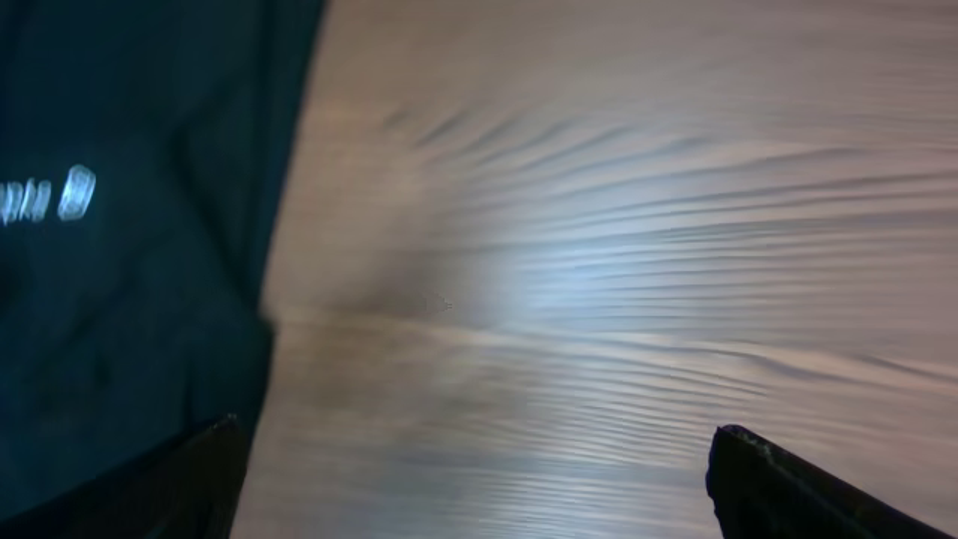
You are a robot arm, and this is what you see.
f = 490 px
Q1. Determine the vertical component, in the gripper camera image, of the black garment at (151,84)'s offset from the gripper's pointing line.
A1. 0.046 meters up

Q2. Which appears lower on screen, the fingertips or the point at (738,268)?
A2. the fingertips

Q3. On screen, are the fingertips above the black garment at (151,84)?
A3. no

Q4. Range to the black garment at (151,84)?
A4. 0.276 meters

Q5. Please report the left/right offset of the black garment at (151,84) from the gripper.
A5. 0.188 meters to the left

